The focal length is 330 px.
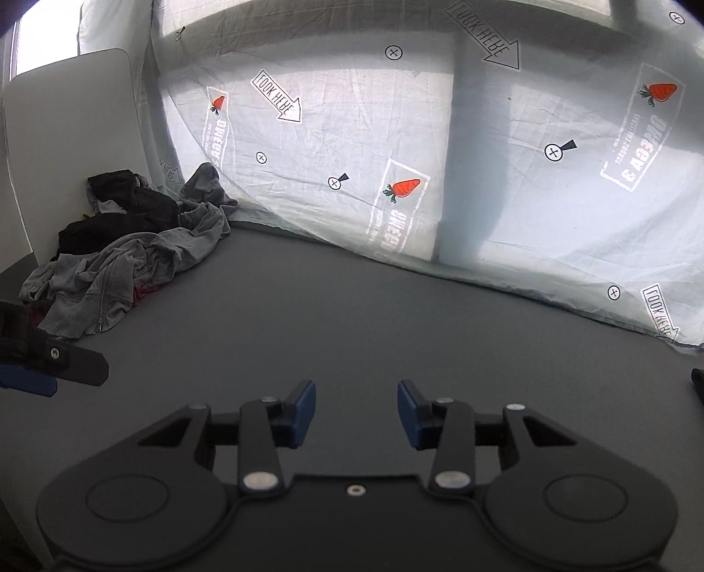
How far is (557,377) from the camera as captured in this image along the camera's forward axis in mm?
390

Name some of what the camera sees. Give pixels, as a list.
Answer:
- white panel (71, 131)

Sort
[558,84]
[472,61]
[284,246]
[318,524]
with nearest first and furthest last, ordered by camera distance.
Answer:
[318,524], [558,84], [472,61], [284,246]

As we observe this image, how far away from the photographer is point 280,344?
1.427ft

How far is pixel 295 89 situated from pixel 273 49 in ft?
0.341

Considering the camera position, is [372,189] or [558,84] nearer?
[558,84]

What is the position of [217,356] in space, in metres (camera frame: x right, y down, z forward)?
(-0.192, 0.068, 0.411)

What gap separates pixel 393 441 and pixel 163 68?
0.967m

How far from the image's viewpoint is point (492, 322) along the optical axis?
0.485 m

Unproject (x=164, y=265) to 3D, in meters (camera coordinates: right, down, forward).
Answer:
(-0.363, -0.076, 0.533)

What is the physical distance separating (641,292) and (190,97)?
107.1cm

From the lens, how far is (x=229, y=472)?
265 millimetres

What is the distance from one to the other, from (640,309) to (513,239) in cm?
30.9

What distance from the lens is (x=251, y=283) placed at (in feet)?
1.821

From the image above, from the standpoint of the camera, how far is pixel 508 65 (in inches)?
13.71

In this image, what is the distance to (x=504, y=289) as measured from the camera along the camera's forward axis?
21.79 inches

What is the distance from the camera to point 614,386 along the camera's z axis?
369 mm

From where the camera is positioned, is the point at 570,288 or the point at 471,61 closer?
the point at 471,61
